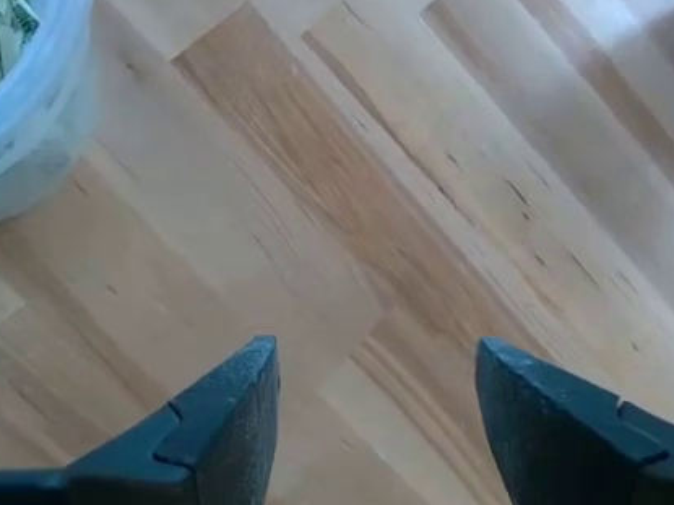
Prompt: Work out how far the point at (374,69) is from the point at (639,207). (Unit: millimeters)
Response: 132 millimeters

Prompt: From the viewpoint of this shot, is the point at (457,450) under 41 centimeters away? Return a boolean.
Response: True

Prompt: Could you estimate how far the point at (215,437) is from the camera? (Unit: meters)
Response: 0.065 meters

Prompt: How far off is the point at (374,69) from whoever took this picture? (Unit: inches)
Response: 8.1 inches

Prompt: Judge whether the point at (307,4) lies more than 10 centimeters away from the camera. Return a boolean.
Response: True

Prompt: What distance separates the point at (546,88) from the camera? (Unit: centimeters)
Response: 22.7 centimeters

